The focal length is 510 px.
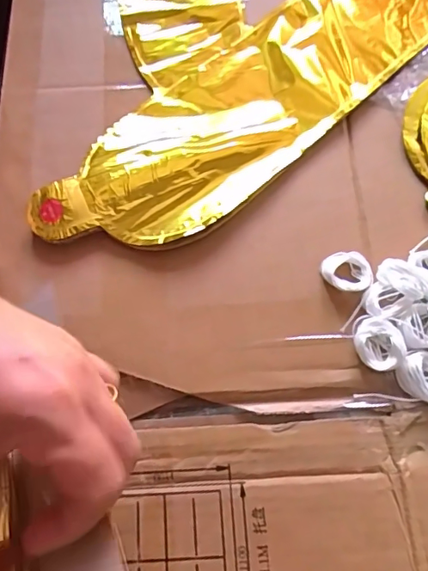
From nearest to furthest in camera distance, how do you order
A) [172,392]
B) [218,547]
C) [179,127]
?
[218,547] < [172,392] < [179,127]

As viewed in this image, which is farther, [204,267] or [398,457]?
[204,267]

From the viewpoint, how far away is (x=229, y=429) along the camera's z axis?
295mm

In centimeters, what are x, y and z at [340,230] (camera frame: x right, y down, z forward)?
(8.2, -3.6, 33.6)

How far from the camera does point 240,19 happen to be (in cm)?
40.1

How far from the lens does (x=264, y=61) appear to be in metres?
0.380

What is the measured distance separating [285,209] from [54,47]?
8.84 inches

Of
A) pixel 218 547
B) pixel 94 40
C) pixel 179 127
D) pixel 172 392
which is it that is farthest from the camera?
pixel 94 40

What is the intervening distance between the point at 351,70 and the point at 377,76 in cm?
2.0

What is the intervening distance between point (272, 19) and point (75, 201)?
21.4 cm

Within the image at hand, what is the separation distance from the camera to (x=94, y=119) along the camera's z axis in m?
0.365

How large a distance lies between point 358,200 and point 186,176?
0.118 m

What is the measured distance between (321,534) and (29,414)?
18.2 centimetres

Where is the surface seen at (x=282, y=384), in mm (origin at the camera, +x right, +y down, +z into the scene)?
(39, 58, 303)

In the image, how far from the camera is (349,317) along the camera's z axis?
1.022 ft

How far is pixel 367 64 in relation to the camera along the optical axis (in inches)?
15.09

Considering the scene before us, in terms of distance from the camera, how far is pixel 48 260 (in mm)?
326

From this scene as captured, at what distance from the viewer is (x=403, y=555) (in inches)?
10.75

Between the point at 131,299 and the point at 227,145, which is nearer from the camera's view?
the point at 131,299

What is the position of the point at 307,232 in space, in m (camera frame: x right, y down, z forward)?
(0.060, -0.035, 0.334)

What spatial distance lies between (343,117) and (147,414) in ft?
0.802

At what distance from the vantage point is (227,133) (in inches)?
13.99
